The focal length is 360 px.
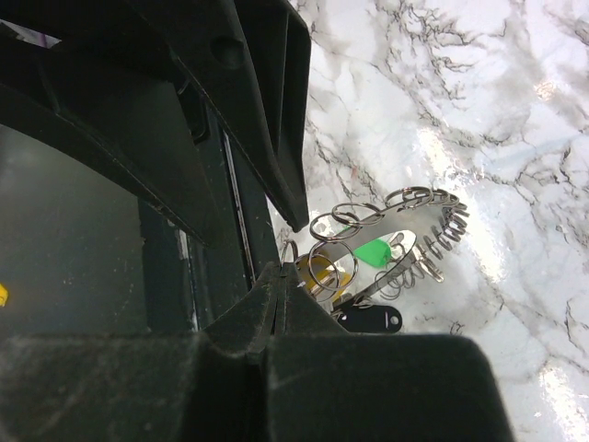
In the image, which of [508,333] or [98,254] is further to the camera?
[98,254]

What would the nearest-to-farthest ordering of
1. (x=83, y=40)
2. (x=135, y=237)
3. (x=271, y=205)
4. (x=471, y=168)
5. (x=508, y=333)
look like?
(x=83, y=40) < (x=508, y=333) < (x=471, y=168) < (x=271, y=205) < (x=135, y=237)

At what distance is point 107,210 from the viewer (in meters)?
0.45

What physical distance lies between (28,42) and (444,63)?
0.32 metres

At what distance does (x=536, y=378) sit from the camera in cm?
23.4

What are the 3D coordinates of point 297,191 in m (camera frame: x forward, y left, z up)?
(0.139, 0.000, 0.012)

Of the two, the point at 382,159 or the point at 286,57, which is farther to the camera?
the point at 382,159

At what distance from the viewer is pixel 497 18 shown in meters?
0.32

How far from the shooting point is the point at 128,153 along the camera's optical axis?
0.12 m

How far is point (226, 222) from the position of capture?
37.6 cm

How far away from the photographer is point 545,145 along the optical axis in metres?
0.27

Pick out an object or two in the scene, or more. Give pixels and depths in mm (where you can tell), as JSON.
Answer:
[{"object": "black tag", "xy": [368, 319], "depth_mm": 280}, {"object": "yellow tag", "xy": [329, 273]}]

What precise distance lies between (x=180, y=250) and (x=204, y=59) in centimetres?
31.8

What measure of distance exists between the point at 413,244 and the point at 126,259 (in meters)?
0.32

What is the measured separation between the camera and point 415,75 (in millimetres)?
333

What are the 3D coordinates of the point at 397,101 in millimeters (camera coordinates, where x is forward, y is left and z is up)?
(333, -93, 112)

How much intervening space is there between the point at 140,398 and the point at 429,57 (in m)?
0.37

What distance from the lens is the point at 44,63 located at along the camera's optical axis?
0.10 m
